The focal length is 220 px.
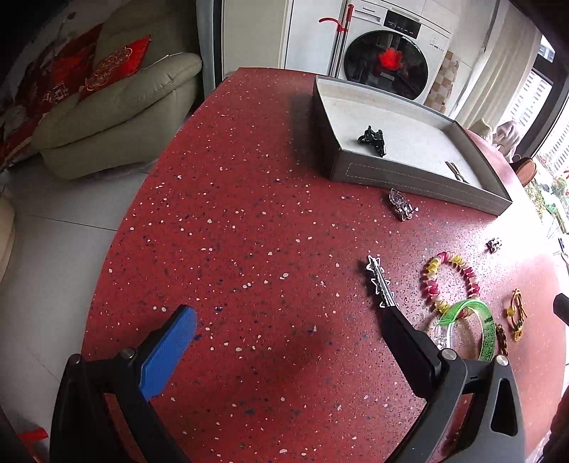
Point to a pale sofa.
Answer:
[117,107]

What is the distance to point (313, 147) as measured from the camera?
22.0 cm

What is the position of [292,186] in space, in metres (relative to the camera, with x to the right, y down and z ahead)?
(0.005, -0.050, 0.188)

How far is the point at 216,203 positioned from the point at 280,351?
0.12 meters

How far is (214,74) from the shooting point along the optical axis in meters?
0.77

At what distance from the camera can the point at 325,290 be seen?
14.5cm

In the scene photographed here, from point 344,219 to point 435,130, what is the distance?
0.32 metres

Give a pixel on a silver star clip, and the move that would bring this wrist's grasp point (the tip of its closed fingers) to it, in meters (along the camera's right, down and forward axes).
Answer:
(381, 281), offset (0.066, -0.008, 0.013)

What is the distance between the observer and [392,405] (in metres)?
0.11

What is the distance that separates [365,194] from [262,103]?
8.03 inches

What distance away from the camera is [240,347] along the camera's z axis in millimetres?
123

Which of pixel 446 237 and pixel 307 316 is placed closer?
pixel 307 316

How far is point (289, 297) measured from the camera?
14.1 cm

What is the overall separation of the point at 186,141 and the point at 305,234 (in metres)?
0.18

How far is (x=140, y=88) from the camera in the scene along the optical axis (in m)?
0.50

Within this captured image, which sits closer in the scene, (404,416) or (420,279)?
(404,416)

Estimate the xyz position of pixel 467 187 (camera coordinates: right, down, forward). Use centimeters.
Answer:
(20.2, -6.2, 17.8)

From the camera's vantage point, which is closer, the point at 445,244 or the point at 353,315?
the point at 353,315

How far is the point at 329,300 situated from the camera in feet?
0.47
